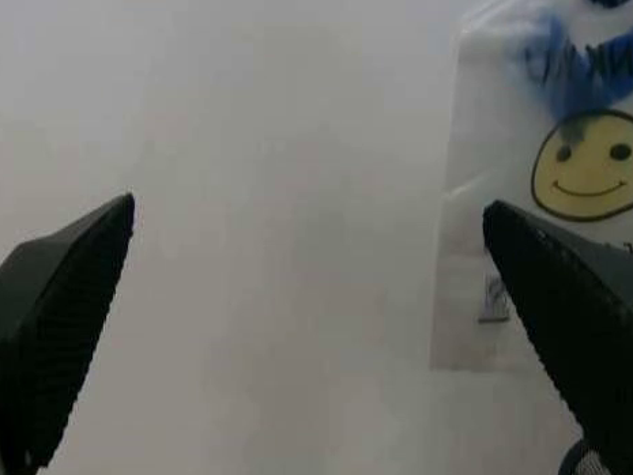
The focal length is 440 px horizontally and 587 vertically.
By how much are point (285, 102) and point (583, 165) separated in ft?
0.990

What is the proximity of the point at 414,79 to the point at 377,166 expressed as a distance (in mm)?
72

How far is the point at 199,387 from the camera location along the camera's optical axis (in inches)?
19.99

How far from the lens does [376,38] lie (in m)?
0.422

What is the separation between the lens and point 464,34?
42.6cm

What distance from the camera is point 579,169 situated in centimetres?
46.9

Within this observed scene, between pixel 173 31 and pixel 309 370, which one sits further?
pixel 309 370

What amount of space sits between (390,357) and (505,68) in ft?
0.832

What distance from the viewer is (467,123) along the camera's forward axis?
44.9 centimetres

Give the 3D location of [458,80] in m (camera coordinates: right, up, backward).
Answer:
(0.135, 0.113, -0.437)

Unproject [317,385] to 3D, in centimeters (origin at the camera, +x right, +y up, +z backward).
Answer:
(0.0, -12.7, -51.6)

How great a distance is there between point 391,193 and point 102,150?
29.7 cm

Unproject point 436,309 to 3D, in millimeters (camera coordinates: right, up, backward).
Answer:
(128, -58, -500)

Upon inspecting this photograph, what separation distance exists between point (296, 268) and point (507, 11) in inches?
10.85

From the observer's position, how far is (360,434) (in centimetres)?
53.6

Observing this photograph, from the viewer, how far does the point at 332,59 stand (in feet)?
1.390

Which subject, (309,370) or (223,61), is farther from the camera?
(309,370)

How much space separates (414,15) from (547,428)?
38.7 cm

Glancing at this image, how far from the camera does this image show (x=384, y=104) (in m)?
0.438

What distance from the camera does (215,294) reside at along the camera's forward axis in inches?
18.85
